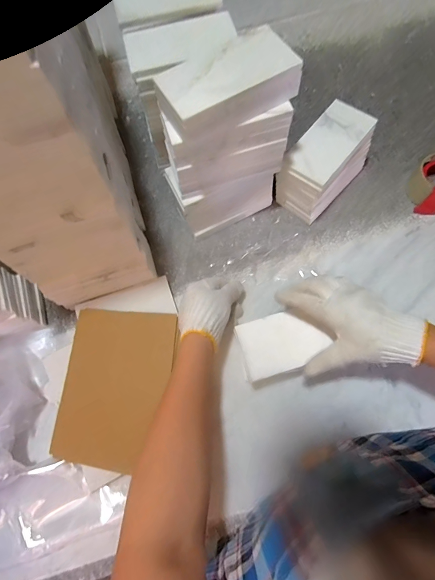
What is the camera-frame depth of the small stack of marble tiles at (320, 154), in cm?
52.3
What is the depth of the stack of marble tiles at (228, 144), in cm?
45.9
